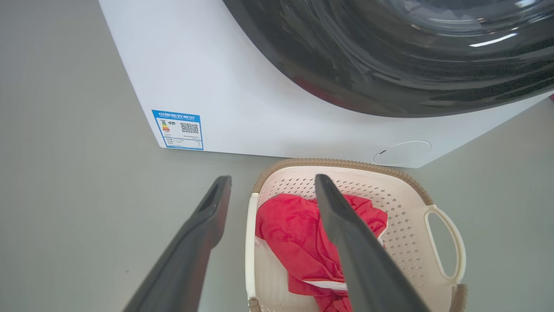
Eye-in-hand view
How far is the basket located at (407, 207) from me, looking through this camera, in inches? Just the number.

15.4

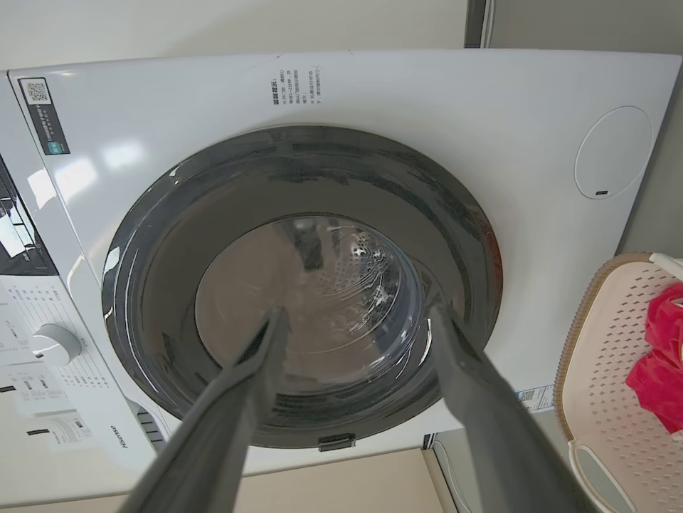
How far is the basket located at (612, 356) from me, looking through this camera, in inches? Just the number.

18.3

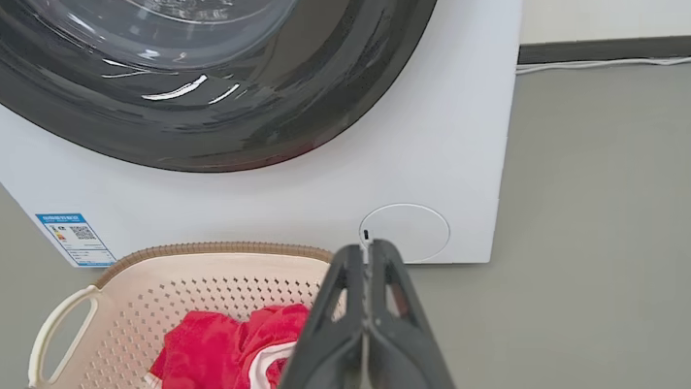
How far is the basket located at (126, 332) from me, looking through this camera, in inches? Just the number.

22.7

